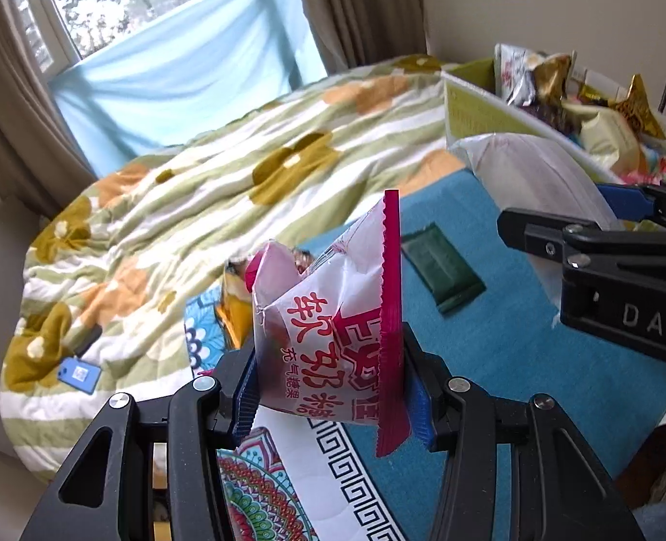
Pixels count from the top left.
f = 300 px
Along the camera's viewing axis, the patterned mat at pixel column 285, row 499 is 20.2 centimetres out.
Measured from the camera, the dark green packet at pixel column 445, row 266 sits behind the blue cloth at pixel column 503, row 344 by 5.7 centimetres.
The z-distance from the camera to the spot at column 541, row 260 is 11.7 centimetres.
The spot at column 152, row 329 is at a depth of 59.4 centimetres.
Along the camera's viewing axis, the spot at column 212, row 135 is 99.1 centimetres out.
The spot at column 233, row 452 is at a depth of 23.5 centimetres.
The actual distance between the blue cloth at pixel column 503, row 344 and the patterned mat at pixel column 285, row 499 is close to 23.9 centimetres.
